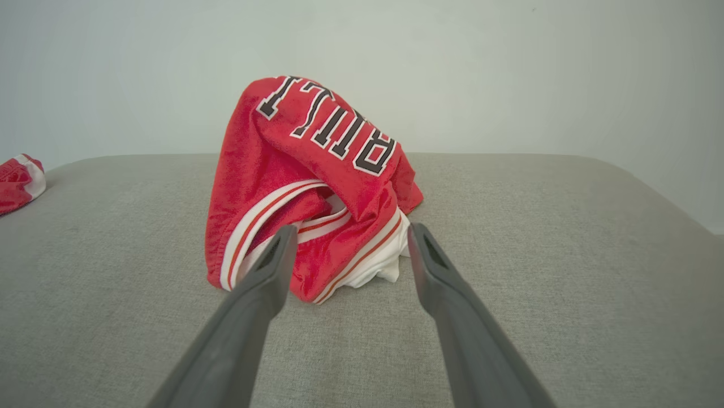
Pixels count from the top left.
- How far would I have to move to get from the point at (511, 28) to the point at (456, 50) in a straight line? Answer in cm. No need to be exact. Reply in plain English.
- Measured point to point, the point at (511, 28) and the point at (456, 50) are 10 centimeters apart.
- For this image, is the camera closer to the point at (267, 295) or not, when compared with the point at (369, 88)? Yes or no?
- yes
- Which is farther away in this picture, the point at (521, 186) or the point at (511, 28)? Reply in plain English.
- Of the point at (521, 186) and the point at (511, 28), the one farther from the camera is the point at (511, 28).
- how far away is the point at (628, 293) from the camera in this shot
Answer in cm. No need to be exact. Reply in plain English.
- From the lens, the point at (628, 293) is about 21 centimeters away.
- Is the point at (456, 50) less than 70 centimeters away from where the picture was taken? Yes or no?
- yes
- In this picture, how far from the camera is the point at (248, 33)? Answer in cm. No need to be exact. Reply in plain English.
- The scene depth at the point at (248, 33) is 54 centimeters.
